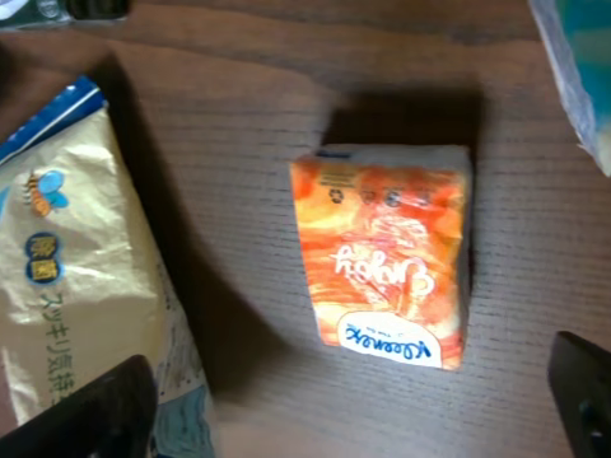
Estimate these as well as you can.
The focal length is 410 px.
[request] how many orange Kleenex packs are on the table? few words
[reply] Just one
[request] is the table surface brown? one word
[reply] Yes
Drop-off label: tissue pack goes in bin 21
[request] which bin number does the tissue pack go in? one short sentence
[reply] The tissue pack goes in bin 21.
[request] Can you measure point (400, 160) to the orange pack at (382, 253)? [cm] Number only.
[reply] 2.8
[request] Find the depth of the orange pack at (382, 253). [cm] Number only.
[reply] 12.4
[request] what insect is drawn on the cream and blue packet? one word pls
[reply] Bee
